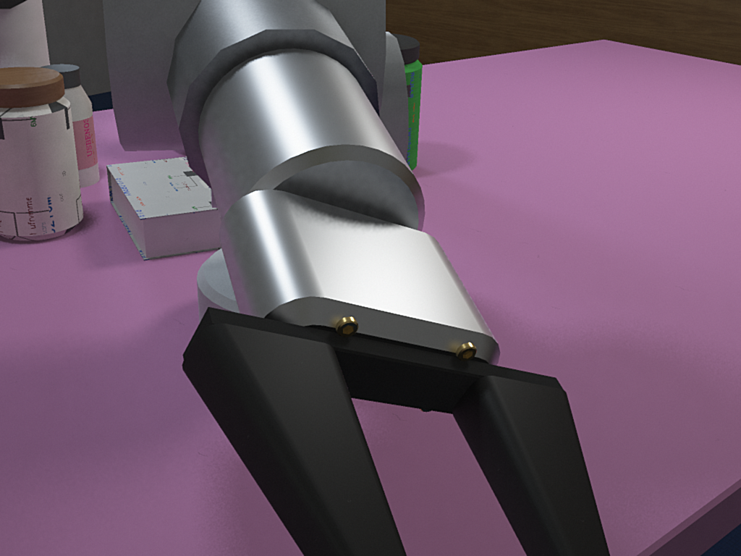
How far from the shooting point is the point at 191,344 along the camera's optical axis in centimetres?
17.7

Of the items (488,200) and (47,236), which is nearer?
(47,236)

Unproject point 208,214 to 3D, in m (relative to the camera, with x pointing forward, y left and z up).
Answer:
(0.576, 0.109, 0.042)

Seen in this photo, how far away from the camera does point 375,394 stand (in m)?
0.198

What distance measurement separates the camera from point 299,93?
0.795 ft

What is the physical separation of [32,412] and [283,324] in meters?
0.273

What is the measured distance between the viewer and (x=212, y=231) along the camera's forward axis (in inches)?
22.92

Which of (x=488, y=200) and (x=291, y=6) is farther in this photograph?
(x=488, y=200)

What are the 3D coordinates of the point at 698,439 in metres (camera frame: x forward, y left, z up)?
(0.405, -0.154, -0.076)

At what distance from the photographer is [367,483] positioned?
0.157 m

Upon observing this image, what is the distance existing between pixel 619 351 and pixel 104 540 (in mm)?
289

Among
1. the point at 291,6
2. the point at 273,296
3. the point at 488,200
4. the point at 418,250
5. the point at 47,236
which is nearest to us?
the point at 273,296

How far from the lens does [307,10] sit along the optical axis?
278mm

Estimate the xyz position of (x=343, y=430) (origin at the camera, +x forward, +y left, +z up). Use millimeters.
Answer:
(165, 5, -29)

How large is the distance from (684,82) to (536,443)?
3.435 feet

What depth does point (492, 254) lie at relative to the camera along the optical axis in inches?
23.45

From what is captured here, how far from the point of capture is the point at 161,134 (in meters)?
0.313

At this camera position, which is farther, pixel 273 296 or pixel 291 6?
pixel 291 6

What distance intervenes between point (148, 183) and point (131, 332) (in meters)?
0.170

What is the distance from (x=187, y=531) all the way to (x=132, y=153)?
51.0cm

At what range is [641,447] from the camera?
398mm

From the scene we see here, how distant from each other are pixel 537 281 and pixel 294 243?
0.380m

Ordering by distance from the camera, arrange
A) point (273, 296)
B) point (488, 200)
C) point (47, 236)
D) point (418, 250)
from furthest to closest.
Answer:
point (488, 200), point (47, 236), point (418, 250), point (273, 296)
